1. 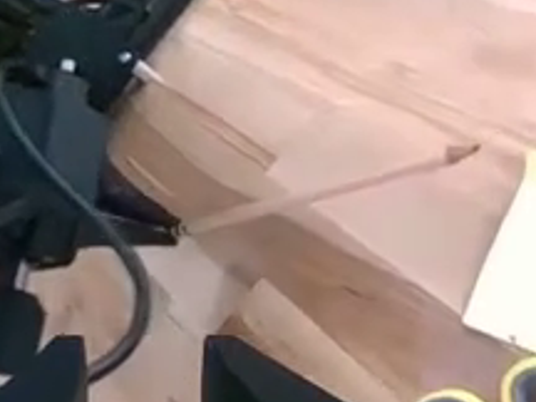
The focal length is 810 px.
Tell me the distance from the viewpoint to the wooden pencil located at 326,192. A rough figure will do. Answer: 43 centimetres
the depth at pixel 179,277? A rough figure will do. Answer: 46 centimetres
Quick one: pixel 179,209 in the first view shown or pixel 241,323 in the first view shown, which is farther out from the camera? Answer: pixel 179,209 in the first view shown
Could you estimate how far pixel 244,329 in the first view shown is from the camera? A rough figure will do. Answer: 42 centimetres
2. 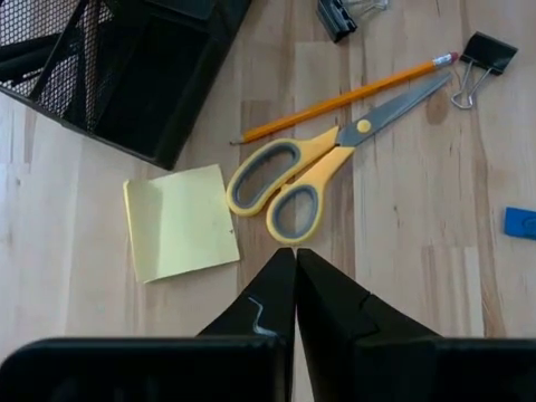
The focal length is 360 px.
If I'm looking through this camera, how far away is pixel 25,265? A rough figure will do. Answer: 29 centimetres
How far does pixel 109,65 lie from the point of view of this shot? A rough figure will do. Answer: 26 centimetres
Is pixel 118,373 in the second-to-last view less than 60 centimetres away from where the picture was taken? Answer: yes
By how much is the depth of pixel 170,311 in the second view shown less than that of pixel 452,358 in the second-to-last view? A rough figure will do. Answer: 8 centimetres
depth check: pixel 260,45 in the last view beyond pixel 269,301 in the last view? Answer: yes
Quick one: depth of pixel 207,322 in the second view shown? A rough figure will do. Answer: 27 centimetres
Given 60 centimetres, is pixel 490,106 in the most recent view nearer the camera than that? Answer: yes
